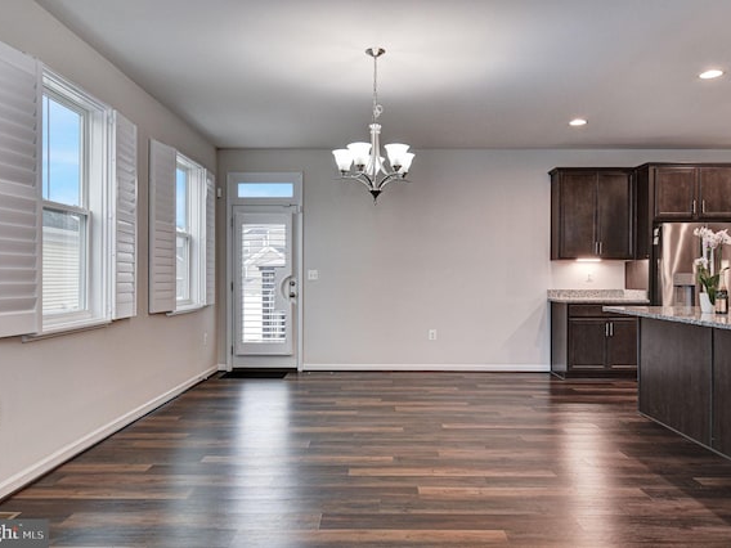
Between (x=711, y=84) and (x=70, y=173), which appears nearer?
(x=70, y=173)

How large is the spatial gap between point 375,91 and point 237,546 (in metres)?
3.23

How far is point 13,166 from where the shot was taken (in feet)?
8.89

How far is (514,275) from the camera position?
6.24 meters

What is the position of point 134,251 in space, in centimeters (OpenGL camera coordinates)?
(-172, 17, -404)

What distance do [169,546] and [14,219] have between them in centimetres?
175

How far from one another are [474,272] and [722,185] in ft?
9.08

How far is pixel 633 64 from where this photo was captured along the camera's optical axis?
371 centimetres

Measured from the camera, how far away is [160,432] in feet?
12.5

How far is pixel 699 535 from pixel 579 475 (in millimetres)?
733

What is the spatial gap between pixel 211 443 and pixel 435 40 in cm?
296

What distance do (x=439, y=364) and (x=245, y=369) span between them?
7.44 feet

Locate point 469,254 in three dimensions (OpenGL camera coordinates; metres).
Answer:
(1.21, 0.23, -6.26)

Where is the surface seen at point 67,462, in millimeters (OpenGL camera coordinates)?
(-1752, -1110, -3191)

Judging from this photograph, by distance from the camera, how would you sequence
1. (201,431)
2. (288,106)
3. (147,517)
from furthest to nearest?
(288,106), (201,431), (147,517)

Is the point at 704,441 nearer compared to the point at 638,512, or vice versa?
the point at 638,512

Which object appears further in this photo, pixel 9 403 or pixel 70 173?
pixel 70 173

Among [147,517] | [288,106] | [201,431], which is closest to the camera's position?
[147,517]

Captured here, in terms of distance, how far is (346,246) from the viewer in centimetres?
630

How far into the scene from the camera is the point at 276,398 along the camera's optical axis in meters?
4.87

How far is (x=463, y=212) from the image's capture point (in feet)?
20.5

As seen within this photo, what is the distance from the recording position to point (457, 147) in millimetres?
6156

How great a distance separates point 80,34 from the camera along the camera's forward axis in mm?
3342
